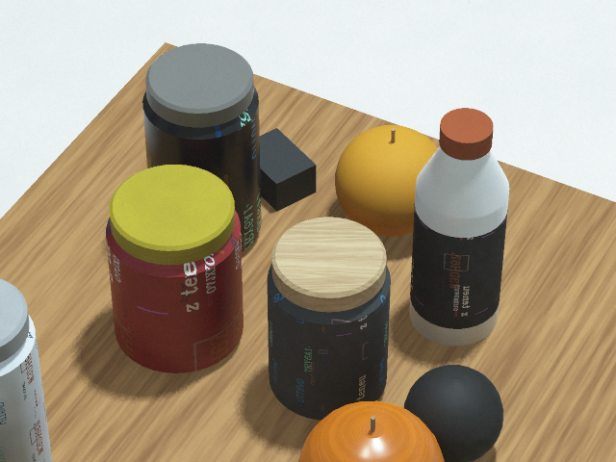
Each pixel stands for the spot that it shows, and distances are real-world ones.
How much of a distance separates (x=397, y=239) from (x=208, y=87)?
17.2 centimetres

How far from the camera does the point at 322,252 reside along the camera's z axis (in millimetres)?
1194

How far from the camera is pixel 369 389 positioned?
123.3 cm

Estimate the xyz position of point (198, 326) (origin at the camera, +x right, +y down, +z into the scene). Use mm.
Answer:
(-63, 56, 1241)

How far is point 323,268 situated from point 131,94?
0.32m

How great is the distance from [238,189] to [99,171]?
0.14 meters

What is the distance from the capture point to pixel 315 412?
1.24 meters

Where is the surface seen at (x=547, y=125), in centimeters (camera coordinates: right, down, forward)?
(16.0, -7.1, 143.3)

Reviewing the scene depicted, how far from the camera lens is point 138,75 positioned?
146.9cm

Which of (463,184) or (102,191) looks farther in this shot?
(102,191)

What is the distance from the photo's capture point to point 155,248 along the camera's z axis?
3.933 feet

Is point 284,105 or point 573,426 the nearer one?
point 573,426

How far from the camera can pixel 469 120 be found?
1204 mm

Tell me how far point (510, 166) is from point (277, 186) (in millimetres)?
159

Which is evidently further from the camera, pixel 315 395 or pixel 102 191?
pixel 102 191

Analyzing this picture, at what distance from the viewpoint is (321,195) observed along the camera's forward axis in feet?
4.54

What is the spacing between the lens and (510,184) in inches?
54.77
